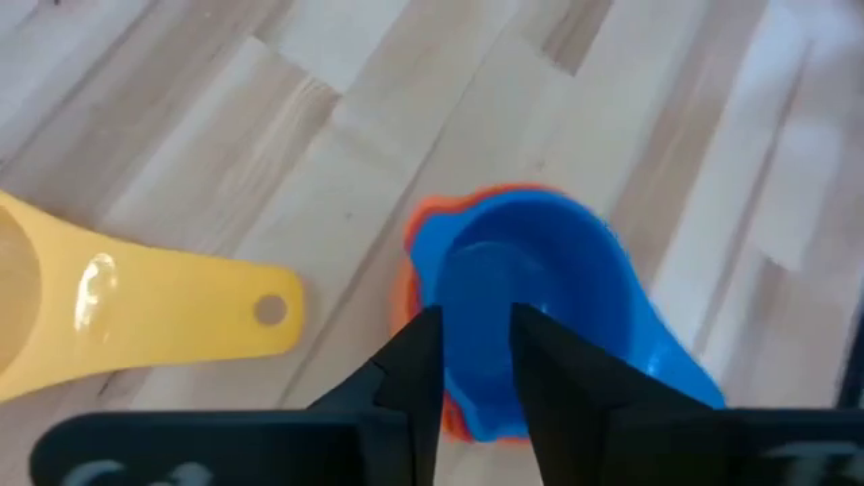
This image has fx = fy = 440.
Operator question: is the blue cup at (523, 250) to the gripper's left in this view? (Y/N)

N.

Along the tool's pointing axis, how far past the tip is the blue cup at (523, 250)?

Roughly 0.07 meters.

